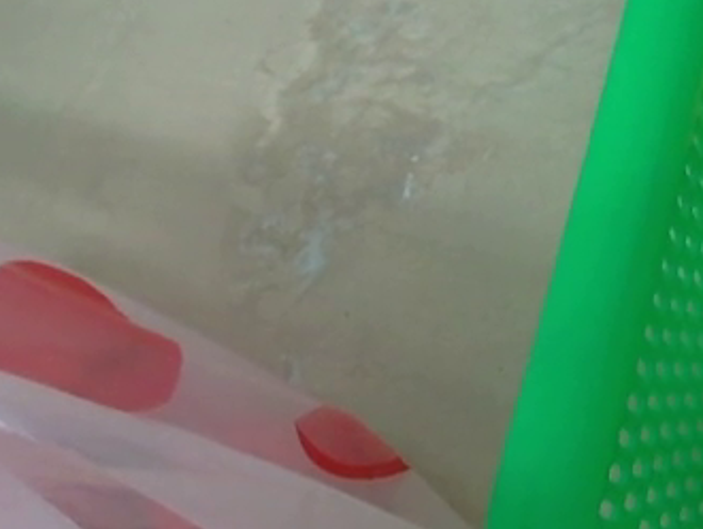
> Which has the lower depth value, the spot at (356, 278) or the spot at (43, 101)?
spot at (356, 278)
> Is it the spot at (239, 129) or the spot at (522, 171) that's farther from the camera?
spot at (239, 129)
> Figure out whether the spot at (554, 280) or the spot at (433, 489) is nearer the camera.
spot at (554, 280)
> Need depth of the spot at (71, 105) from the camera. (Unit: m) Just the number.
0.407
> how far apart the spot at (71, 105) and the spot at (356, 278)
(Unit: m) Just the number.
0.192
> What is the direct line distance between the spot at (554, 280) and the spot at (43, 101)? (Unit: m) Just the number.
0.329
